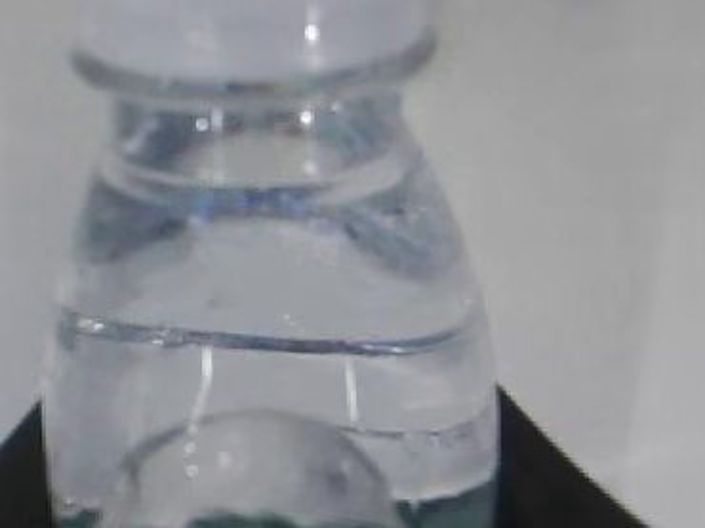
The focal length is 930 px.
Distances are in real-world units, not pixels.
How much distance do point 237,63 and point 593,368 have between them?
0.098m

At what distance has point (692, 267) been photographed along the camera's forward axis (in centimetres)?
19.7

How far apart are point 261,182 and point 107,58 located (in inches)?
1.54

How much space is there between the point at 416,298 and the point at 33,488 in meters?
0.116

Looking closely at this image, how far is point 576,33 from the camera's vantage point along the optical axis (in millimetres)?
179

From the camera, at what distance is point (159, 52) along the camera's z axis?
178 millimetres

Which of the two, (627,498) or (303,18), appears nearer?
(303,18)

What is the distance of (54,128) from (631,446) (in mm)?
139

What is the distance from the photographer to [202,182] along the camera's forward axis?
0.187m

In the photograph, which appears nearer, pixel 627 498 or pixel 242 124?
pixel 242 124

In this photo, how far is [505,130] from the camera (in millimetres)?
185

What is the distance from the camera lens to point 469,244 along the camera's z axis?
193mm

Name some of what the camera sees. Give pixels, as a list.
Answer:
- water bottle [275,391]

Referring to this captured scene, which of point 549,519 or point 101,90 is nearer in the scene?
point 549,519

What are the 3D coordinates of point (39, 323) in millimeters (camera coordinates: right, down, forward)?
(-66, 13, 195)

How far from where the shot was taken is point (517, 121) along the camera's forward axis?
0.606 feet

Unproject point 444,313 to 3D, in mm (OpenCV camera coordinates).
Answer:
(19, 10, 195)

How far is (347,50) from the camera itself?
0.179 metres
